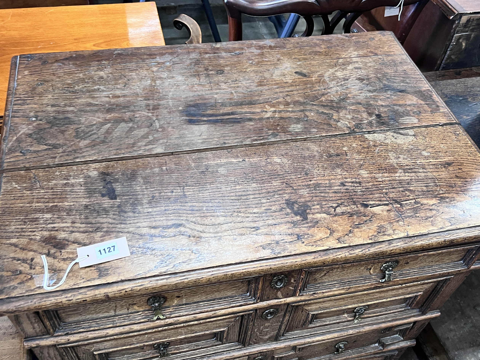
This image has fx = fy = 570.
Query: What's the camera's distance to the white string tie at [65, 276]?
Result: 94.8 cm
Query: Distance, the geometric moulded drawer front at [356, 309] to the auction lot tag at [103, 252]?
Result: 59.9 cm
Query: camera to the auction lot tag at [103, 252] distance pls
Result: 97.5 cm
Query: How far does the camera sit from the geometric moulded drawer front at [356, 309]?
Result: 127.4 cm
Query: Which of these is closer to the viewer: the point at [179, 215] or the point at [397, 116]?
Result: the point at [179, 215]
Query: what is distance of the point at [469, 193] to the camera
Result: 110.8 cm
